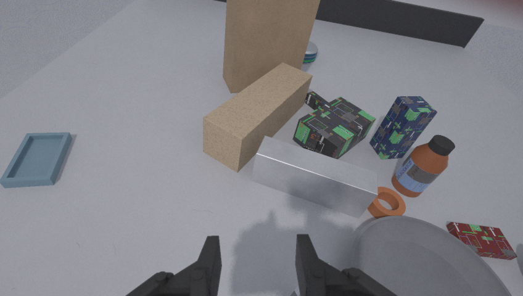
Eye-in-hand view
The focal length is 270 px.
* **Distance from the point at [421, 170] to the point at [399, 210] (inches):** 3 inches
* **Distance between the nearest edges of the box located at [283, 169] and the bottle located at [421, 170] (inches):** 3 inches
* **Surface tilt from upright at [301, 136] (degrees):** 0°
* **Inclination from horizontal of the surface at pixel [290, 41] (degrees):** 90°
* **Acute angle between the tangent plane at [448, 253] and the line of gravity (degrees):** 56°
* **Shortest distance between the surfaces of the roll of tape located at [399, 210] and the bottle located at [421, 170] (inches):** 1 inch
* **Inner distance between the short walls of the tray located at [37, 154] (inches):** 3 inches
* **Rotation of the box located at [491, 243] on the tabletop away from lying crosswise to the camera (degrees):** 3°
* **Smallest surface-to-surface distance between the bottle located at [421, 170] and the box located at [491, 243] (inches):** 2 inches
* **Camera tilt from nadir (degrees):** 46°
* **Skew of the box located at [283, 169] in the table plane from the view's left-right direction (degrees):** 18°
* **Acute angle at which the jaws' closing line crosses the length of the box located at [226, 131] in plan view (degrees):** 57°
